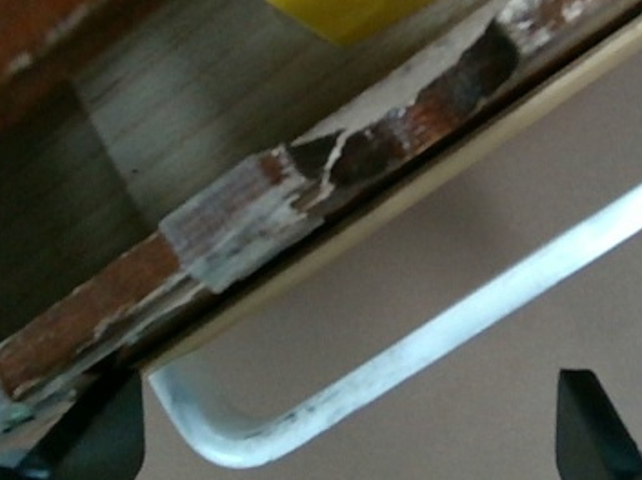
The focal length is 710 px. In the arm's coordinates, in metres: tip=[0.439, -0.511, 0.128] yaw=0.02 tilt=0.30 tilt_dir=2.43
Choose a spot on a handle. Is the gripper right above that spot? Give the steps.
Handle: at (571, 251)
Going straight down, the gripper lands at: (350, 407)
Error right in the image ≈ 0.052 m
Error up in the image ≈ 0.035 m
Image right, in the arm's axes = (cos(yaw), sin(yaw)) = (cos(0.02), sin(0.02)) = (1.000, 0.020)
Image up, in the arm's axes = (-sin(yaw), cos(yaw)) = (-0.020, 1.000)
Move = error right × image right + error up × image up = 0.052 × (1.000, 0.020) + 0.035 × (-0.020, 1.000) = (0.051, 0.036) m
New position = tip + move = (0.439, -0.511) + (0.051, 0.036) = (0.490, -0.475) m
Length of the move = √(0.051² + 0.036²) = 0.062 m
Lined up (within 0.02 m)? 0.062 ≥ 0.02, so no
